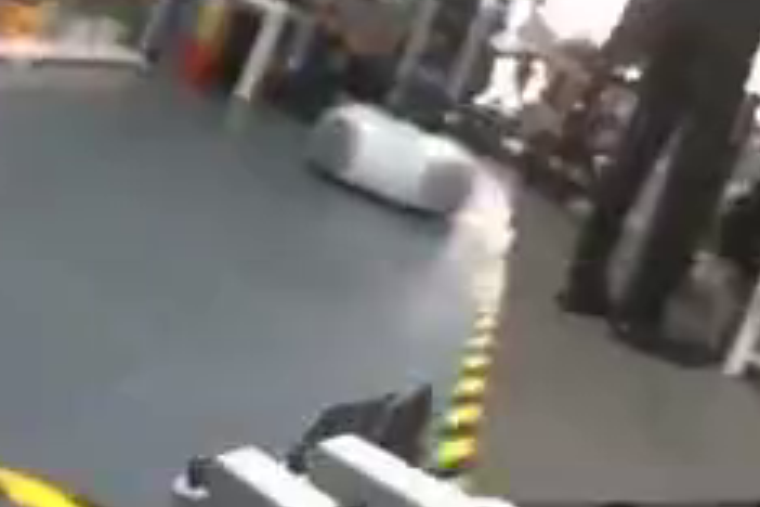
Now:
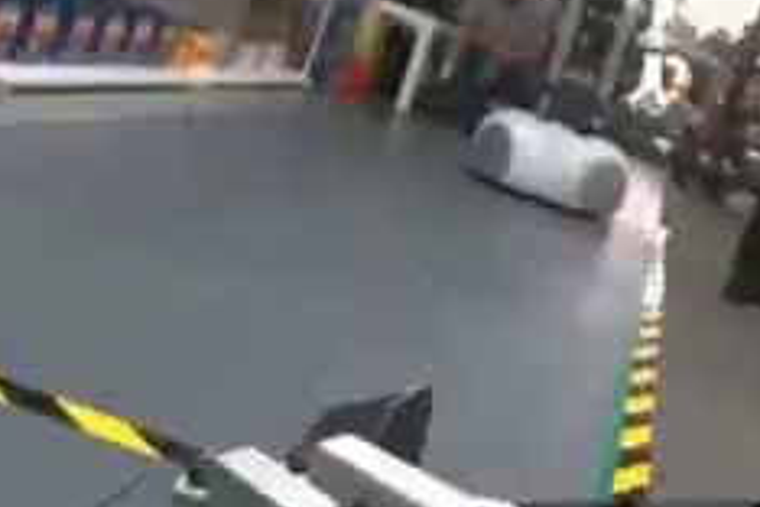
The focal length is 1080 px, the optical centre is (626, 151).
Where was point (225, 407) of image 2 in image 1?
[10, 413]
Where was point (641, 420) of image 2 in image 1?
[463, 432]
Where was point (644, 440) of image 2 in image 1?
[465, 452]
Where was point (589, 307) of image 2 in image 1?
[423, 311]
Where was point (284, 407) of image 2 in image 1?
[76, 413]
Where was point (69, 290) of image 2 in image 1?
out of view
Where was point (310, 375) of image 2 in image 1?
[110, 378]
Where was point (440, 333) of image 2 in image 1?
[258, 335]
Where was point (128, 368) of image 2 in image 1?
out of view
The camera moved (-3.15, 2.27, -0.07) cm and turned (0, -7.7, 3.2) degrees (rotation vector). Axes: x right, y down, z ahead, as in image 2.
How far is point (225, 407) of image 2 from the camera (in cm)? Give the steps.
Same point in image 1: (10, 413)
Lens distortion: too large to triangulate
Estimated depth ≈ 139.1 cm
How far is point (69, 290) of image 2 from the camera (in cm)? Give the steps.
Same point in image 1: out of view, so can't triangulate
Estimated depth ≈ 163.9 cm
